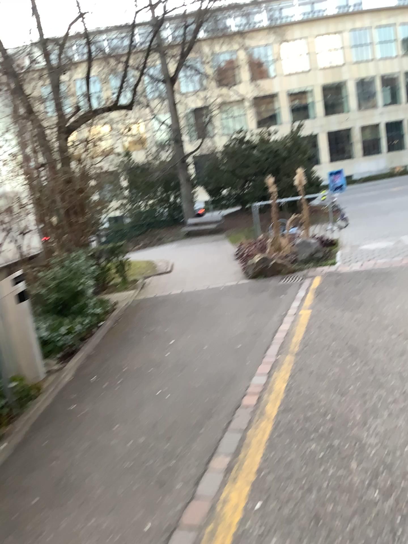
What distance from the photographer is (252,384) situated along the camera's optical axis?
361cm

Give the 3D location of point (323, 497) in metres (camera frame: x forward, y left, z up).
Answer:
(2.16, -0.57, -1.11)

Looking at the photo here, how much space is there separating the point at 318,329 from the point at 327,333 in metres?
0.18

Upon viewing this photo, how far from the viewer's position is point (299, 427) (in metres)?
2.85

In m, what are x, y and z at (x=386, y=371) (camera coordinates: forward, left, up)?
(3.41, -1.39, -0.80)

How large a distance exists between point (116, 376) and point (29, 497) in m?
1.76

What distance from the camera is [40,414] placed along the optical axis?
360 cm

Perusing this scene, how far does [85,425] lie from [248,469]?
140cm

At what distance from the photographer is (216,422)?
3.09 meters

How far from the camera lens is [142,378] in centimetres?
411

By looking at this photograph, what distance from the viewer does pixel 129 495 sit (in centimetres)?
242

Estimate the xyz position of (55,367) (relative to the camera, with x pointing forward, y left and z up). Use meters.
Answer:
(4.44, 1.46, -1.00)

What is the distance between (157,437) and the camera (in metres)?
3.00

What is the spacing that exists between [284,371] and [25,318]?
7.89 ft

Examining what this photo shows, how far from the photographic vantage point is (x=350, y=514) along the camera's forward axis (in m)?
2.02

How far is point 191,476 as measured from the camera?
2.53 meters
